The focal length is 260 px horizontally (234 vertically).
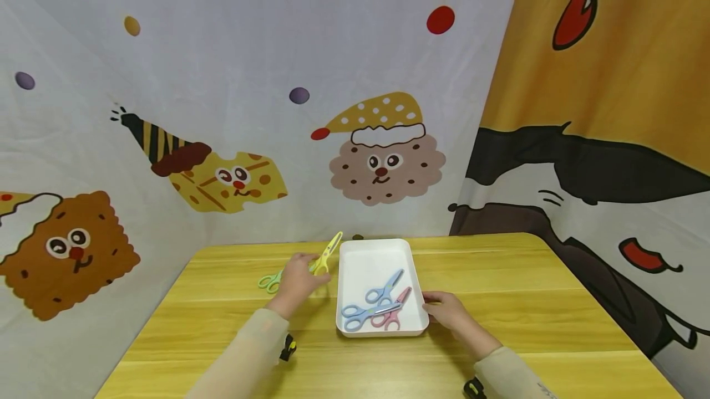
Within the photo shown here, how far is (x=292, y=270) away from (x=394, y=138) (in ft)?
1.207

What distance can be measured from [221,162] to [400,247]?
1.646ft

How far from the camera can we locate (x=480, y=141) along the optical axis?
57.3cm

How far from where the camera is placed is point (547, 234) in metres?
0.730

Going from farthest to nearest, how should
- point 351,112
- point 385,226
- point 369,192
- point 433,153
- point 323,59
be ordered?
point 385,226
point 369,192
point 433,153
point 351,112
point 323,59

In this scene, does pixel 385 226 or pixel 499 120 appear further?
pixel 385 226

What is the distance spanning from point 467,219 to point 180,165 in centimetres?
74.8

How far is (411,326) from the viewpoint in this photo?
1.785 feet

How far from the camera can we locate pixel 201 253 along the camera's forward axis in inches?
29.34

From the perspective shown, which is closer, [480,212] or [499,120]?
[499,120]

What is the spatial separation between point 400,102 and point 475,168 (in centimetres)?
25.3

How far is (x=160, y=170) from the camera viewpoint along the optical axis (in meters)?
0.590

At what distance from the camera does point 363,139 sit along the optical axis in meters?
0.551

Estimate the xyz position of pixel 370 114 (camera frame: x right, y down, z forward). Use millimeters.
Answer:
(35, -187, 517)

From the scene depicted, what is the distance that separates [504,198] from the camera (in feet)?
2.278

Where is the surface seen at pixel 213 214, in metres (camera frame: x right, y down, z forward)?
(-0.376, 0.042, 0.697)

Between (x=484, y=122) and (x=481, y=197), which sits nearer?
(x=484, y=122)

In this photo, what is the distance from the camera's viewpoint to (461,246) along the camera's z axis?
737 millimetres

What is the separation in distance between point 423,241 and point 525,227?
30.5 centimetres

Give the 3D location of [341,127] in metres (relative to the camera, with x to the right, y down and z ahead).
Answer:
(-0.024, -0.164, 0.530)

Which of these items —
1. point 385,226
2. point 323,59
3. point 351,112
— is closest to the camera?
point 323,59

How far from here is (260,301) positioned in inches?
24.31

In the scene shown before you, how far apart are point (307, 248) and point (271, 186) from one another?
0.228m
